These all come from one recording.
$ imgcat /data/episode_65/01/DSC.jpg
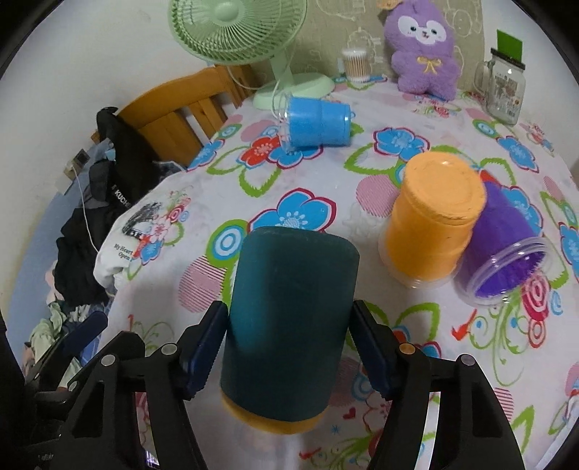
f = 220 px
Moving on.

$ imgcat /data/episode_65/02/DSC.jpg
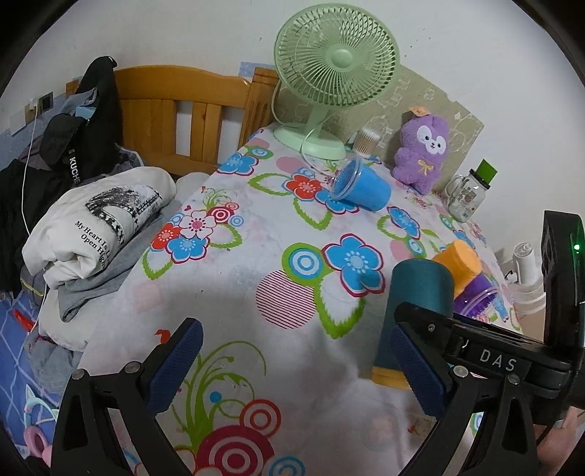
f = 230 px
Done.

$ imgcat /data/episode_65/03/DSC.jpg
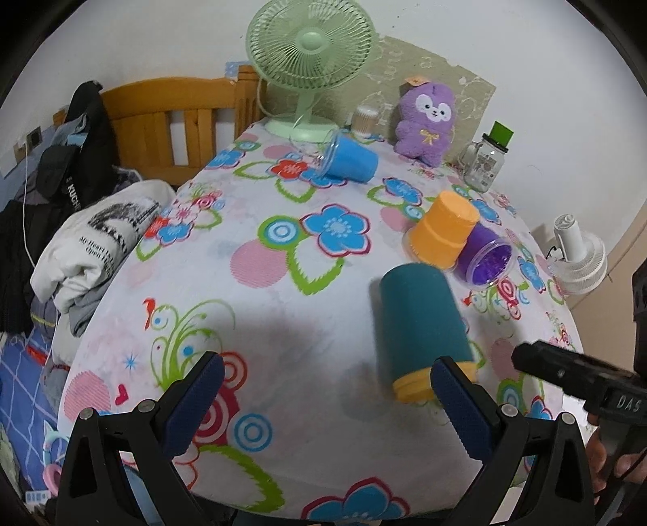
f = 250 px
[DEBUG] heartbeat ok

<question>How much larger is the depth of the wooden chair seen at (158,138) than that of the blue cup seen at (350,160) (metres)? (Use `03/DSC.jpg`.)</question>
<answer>0.217 m</answer>
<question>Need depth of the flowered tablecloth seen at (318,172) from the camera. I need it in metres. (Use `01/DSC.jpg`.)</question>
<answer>0.239 m</answer>
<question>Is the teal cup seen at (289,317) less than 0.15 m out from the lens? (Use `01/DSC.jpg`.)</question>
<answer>yes</answer>
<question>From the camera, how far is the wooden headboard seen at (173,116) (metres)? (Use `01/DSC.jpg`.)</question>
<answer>0.582 m</answer>
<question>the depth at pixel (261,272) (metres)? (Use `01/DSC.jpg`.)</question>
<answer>0.096 m</answer>
